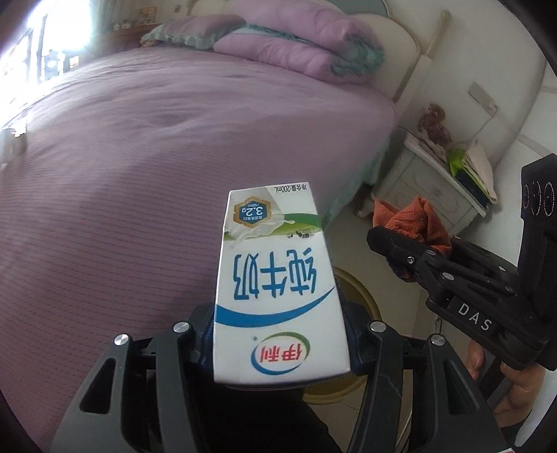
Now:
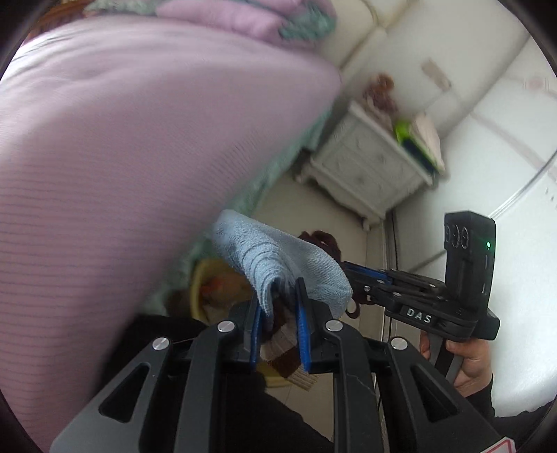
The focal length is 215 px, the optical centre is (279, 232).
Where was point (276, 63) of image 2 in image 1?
[331, 107]
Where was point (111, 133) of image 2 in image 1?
[201, 184]
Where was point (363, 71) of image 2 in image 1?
[415, 102]
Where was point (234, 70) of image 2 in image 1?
[294, 121]
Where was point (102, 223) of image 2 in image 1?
[198, 251]
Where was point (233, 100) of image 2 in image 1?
[295, 153]
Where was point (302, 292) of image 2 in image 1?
moved
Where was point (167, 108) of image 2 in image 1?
[242, 163]
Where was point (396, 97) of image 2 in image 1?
[448, 127]
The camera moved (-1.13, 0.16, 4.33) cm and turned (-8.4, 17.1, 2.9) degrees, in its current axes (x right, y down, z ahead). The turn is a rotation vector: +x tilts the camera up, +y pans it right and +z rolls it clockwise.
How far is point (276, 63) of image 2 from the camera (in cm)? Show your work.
In image 1: (331, 107)
Lens distortion: too large to triangulate
Estimated depth ≈ 32.4 cm
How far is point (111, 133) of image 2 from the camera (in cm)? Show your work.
In image 1: (201, 184)
Lens distortion: too large to triangulate
Estimated depth ≈ 8.6 cm
